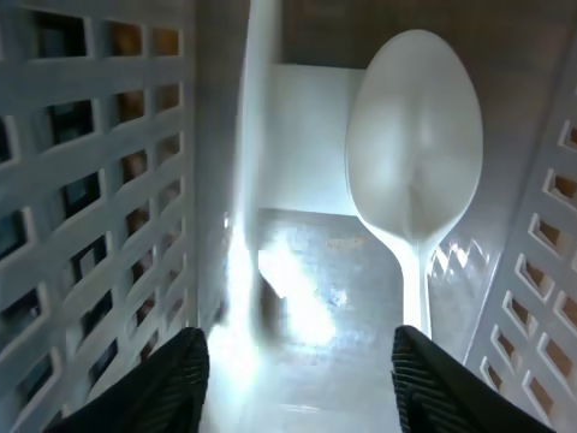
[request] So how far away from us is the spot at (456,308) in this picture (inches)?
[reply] Approximately 5.7 in.
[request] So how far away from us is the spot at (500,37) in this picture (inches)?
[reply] Approximately 4.3 in.
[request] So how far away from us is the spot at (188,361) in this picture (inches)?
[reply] Approximately 3.2 in.
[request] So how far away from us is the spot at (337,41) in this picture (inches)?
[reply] Approximately 4.4 in.
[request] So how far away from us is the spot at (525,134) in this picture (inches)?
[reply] Approximately 4.6 in.
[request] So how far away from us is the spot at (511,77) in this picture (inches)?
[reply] Approximately 4.4 in.
